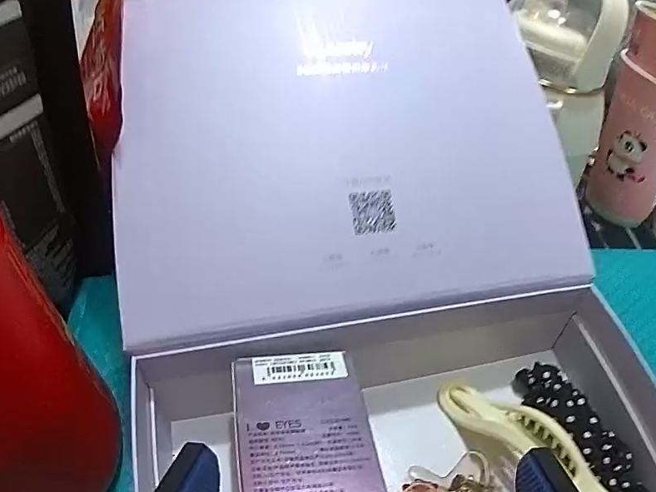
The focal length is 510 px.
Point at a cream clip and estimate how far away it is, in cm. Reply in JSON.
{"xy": [519, 429], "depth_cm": 21.5}
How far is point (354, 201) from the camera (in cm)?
21.8
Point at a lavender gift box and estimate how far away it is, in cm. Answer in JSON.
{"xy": [640, 387], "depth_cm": 21.5}
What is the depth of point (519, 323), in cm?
24.7
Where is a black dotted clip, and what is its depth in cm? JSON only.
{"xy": [582, 429], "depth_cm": 22.2}
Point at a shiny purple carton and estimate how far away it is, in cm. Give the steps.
Position in the image: (311, 470)
Endpoints: (237, 469), (377, 455)
Size in pixels = √((377 - 237)² + (469 - 455)²) = 141 px
Real size ≈ 5.0 cm
Depth = focal length × real size / size in pixels = 510 × 5.0 / 141 = 18.1 cm
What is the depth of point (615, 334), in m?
0.228
